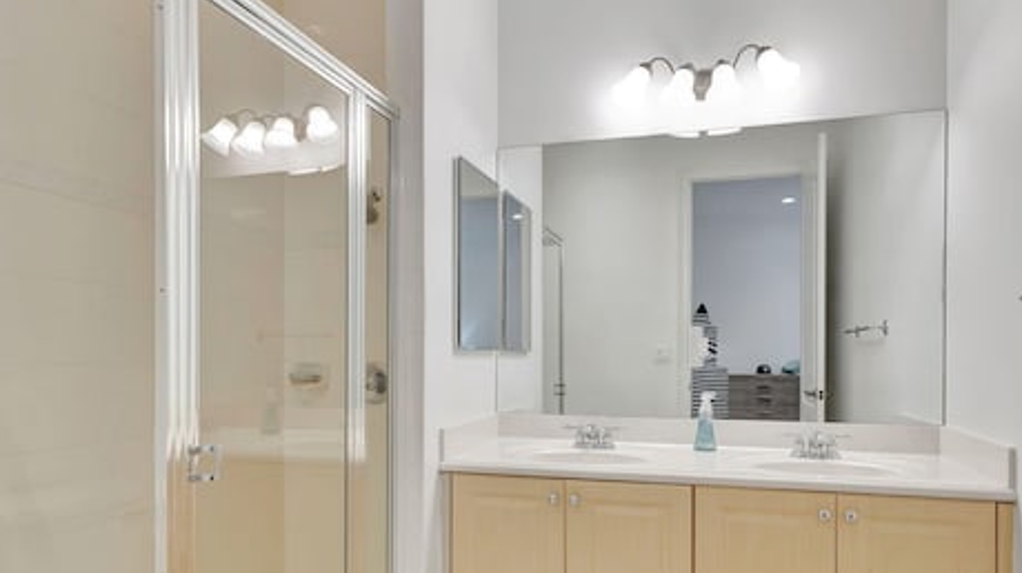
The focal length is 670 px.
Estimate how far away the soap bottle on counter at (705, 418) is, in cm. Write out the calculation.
Edges: (705, 391), (705, 452)
Real size: about 21.3 cm
Apparent size = 452 - 391 = 61 px
Distance = focal length * real size / apparent size = 670 * 21.3 / 61 = 234.0 cm
